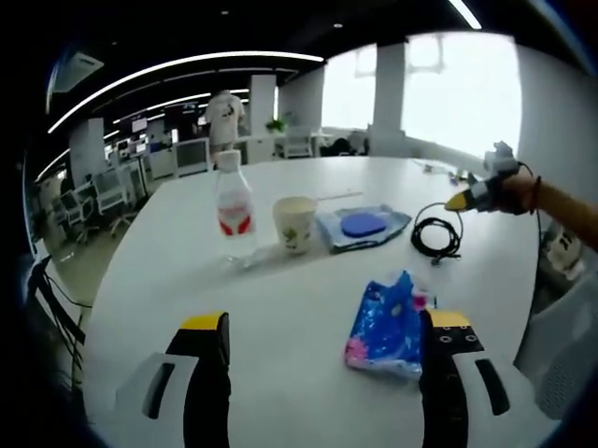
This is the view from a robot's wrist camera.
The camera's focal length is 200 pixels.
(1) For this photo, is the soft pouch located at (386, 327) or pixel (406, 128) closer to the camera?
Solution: the soft pouch located at (386, 327)
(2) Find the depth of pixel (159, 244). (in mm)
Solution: about 333 millimetres
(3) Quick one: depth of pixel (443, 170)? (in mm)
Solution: about 1139 millimetres
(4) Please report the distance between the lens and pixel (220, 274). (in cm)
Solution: about 27.9 centimetres
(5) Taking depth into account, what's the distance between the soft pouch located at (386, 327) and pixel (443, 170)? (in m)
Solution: about 1.333 metres
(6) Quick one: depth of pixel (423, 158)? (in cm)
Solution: about 232.1 centimetres
